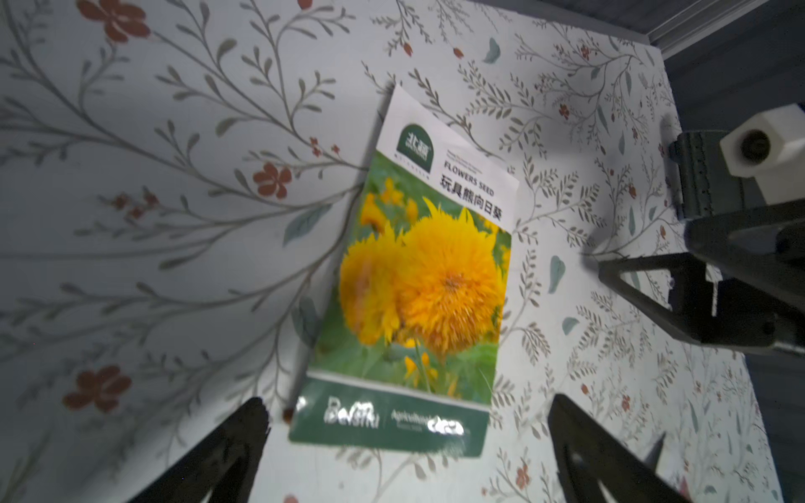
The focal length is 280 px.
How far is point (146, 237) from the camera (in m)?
0.103
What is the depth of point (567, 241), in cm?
23.5
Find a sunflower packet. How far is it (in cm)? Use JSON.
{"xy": [401, 372], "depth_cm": 14.5}
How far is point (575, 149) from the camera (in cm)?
26.0
